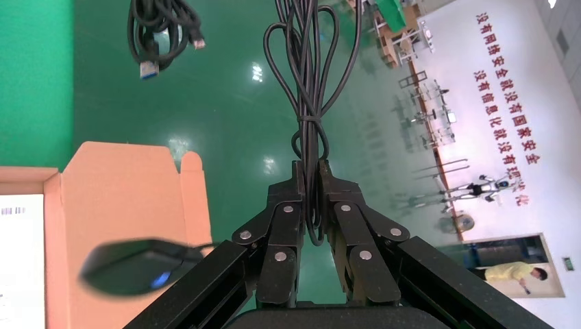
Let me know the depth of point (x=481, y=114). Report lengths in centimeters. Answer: Around 398.1cm.
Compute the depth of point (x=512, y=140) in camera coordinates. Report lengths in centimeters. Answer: About 388.4cm from the camera.
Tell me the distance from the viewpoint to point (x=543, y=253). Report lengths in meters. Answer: Depth: 3.816m.
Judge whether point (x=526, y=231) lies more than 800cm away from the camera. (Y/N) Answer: N
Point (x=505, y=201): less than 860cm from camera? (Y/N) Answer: Y
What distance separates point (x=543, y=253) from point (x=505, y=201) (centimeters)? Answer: My estimate is 76.5cm.
